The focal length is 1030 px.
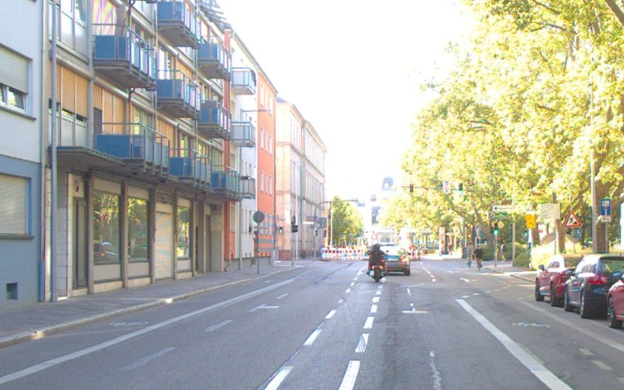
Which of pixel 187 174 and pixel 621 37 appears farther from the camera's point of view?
pixel 187 174

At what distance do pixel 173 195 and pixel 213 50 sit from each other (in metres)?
8.24

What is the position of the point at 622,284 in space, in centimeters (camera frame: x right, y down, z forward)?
(622, 169, 2018)

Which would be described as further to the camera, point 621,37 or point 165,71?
point 165,71

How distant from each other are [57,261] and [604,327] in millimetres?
13879

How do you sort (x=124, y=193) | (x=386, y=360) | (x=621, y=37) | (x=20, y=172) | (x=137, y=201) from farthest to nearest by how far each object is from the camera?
(x=137, y=201) > (x=124, y=193) > (x=621, y=37) > (x=20, y=172) > (x=386, y=360)

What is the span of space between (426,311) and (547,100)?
89.9 ft

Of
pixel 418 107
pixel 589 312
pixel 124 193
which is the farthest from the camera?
pixel 418 107

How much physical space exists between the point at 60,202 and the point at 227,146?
2704cm

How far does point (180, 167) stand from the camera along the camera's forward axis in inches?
1551

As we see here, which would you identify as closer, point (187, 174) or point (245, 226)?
point (187, 174)

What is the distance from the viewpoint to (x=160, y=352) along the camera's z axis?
15.9 meters

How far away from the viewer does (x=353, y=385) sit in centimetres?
1154

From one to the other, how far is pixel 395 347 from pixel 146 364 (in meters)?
3.93

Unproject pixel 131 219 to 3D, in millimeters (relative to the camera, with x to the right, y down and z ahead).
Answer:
(-6684, 892, 39355)

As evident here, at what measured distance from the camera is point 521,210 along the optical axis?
219 feet

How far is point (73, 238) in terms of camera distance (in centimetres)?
2915

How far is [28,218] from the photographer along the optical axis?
26.0 meters

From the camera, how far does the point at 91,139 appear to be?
31.3 meters

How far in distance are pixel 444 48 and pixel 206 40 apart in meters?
20.5

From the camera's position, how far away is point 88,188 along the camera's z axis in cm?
3103

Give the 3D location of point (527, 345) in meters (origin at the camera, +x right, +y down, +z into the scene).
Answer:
(3.49, 2.33, 16.46)

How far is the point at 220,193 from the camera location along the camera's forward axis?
47249mm
